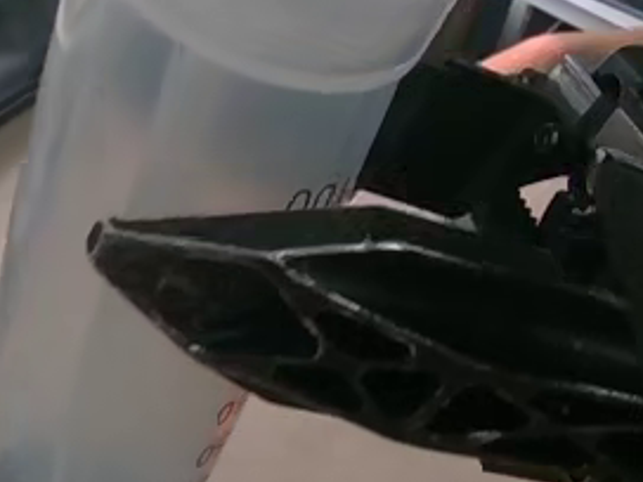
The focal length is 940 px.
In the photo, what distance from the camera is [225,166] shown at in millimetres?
116

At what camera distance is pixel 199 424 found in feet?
0.489

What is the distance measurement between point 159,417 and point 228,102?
5.5 cm

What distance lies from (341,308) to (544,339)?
2.4 centimetres

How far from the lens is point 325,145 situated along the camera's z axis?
0.392 feet

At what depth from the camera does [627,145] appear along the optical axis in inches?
5.35

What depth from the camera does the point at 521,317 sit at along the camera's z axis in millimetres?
112

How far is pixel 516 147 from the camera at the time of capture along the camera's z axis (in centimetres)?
15.3

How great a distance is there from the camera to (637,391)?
11.5 cm

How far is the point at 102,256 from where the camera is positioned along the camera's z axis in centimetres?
10.1

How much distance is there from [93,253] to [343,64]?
0.037 m

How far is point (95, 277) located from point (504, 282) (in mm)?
53

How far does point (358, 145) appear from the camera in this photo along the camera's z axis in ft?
0.414

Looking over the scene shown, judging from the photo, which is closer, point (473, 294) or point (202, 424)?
point (473, 294)

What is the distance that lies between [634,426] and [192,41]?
0.067 meters

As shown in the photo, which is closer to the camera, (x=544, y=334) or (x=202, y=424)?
(x=544, y=334)

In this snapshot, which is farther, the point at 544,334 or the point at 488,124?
the point at 488,124

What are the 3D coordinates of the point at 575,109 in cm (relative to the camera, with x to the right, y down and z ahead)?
(3.7, -2.0, 14.7)

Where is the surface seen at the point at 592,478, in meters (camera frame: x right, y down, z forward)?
(0.031, 0.028, 0.122)

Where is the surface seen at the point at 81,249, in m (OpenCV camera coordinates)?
(-0.032, 0.001, 0.126)

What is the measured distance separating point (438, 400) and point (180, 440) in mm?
52
